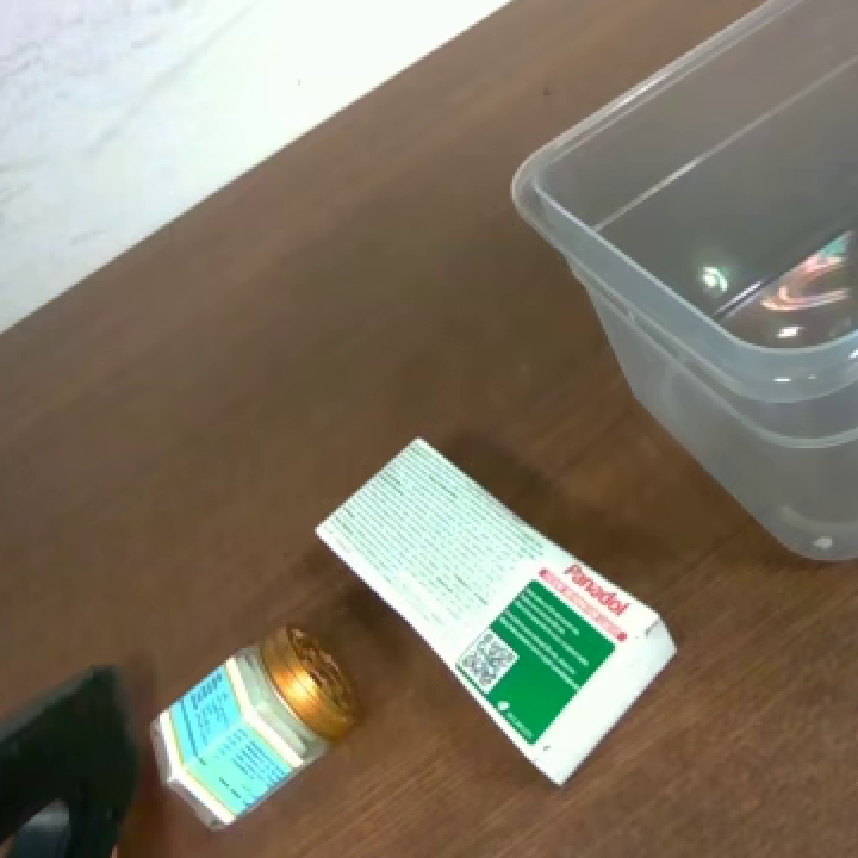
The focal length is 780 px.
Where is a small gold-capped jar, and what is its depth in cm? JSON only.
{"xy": [265, 713], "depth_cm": 22.3}
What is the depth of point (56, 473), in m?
0.415
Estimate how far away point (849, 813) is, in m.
0.187
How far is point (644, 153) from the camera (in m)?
0.263
